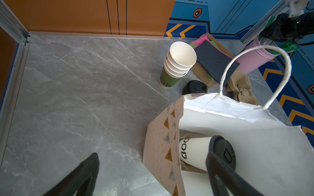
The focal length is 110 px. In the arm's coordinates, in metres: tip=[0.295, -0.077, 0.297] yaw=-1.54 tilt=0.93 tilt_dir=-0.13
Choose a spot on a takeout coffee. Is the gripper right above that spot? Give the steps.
Takeout coffee: at (195, 151)
Spot straight below the gripper: (133, 154)
Gap right in the picture ≈ 0.152 m
Gap up in the picture ≈ 0.006 m
Picture right, in the arm's axes = (cos(yaw), sin(yaw)) = (cos(-1.54), sin(-1.54)) = (0.031, -1.000)
Picture up, in the arm's axes = (-sin(yaw), cos(yaw)) = (1.000, 0.031)
Move = gap right * picture right + gap up * picture up = 0.152 * (0.031, -1.000) + 0.006 * (1.000, 0.031) = (0.011, -0.152) m
Goal = tip + move = (0.295, -0.077) + (0.011, -0.152) = (0.306, -0.229) m
Distance to move = sqrt(0.011^2 + (-0.152)^2) = 0.152 m
Lined up (within 0.02 m)? 0.152 >= 0.02, so no
